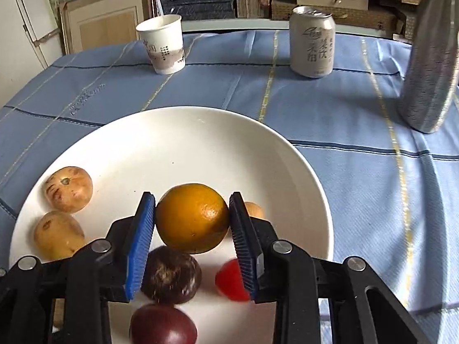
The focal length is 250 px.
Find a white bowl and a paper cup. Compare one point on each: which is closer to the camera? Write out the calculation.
White bowl: pixel (153, 150), depth ≈ 25.4 cm
Paper cup: pixel (160, 34), depth ≈ 35.0 cm
Depths: 25.4 < 35.0
Closer: white bowl
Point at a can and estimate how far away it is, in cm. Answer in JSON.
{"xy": [310, 26], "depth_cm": 27.1}
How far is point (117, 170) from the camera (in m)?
0.246
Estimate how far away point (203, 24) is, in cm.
121.0
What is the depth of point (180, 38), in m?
0.374
